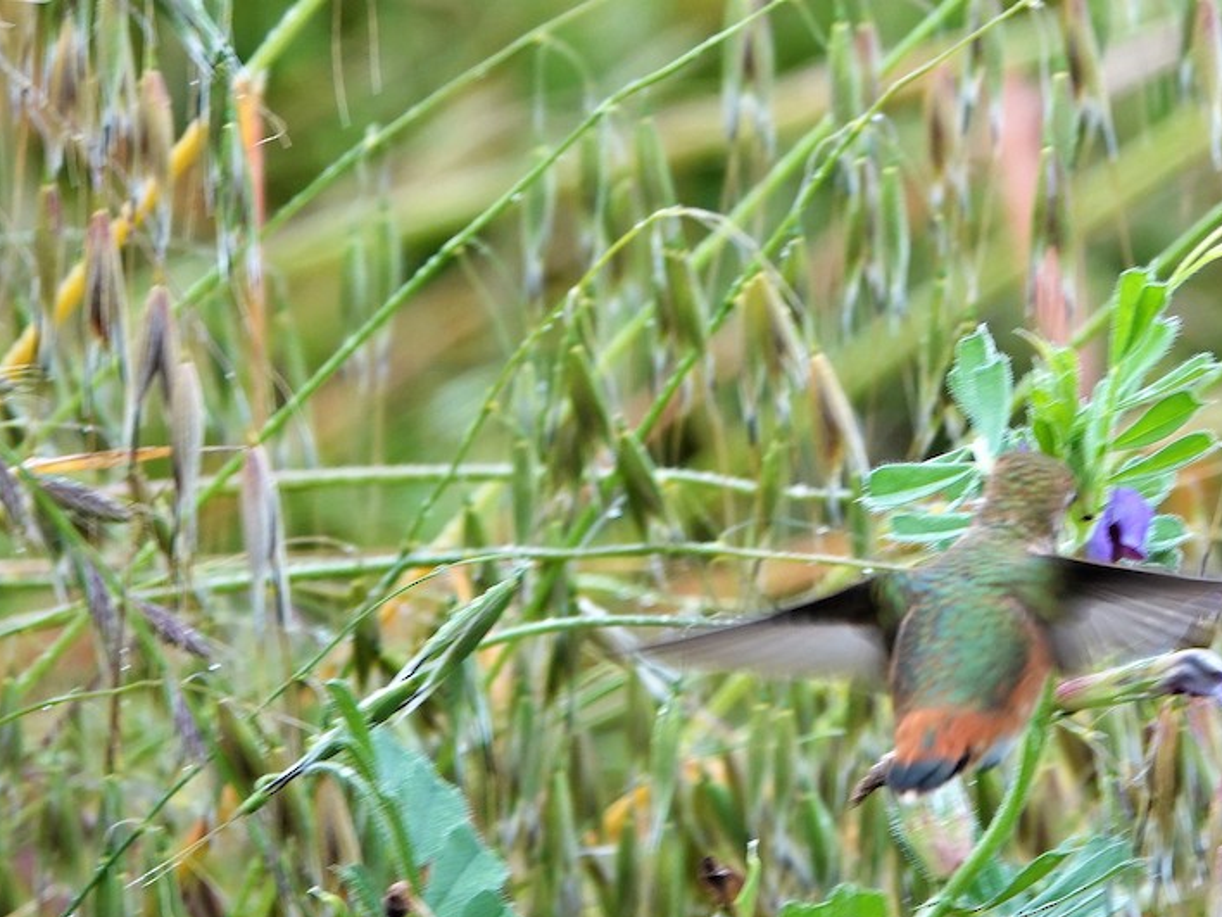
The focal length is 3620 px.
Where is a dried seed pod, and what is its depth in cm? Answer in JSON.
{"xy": [185, 456], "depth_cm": 51.1}
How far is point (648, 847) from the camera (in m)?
0.58
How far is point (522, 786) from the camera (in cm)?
56.1
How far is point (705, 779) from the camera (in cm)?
57.9
